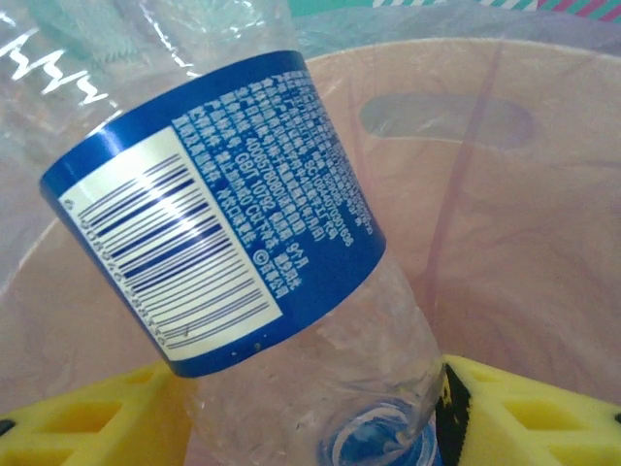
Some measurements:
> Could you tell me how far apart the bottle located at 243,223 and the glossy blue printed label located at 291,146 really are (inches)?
about 0.7 in
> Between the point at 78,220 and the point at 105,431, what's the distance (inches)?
about 1.4 in
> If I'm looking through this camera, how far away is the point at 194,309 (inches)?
about 2.7 in
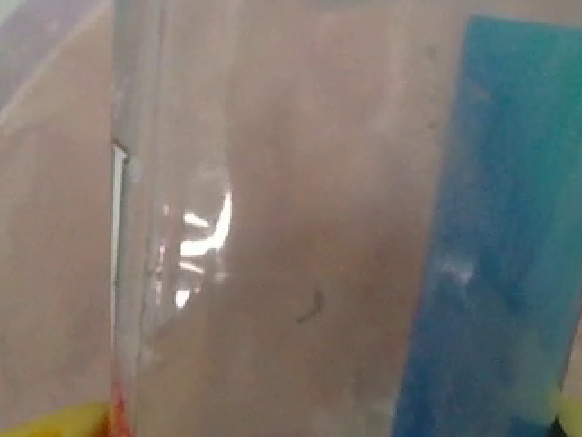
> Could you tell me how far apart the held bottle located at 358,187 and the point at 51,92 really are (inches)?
about 7.6 in
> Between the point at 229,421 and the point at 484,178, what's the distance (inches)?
about 1.4 in
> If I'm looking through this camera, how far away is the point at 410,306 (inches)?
about 2.8 in
